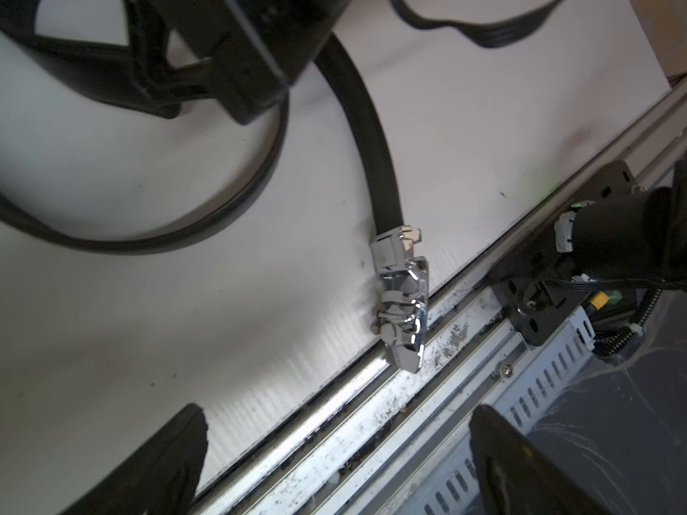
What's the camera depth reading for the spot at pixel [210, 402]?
0.172 m.
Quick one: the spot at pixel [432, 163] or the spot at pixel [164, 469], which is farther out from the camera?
The spot at pixel [432, 163].
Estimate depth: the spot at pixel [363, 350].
0.202 m.
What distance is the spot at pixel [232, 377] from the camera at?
0.177 m.
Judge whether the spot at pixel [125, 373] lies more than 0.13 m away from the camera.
Yes.
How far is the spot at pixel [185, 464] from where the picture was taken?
0.082 m.
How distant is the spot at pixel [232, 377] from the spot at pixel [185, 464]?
0.099 m.
